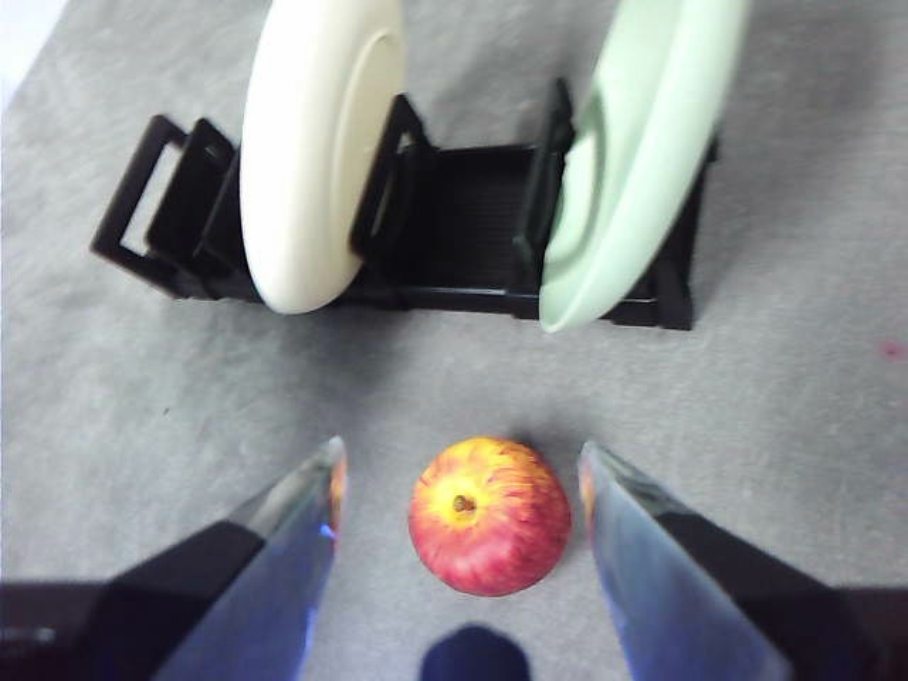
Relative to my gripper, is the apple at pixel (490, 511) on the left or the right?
The answer is right.
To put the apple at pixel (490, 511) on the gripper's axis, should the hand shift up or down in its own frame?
Go down.
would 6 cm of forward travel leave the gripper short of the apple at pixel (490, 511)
Yes
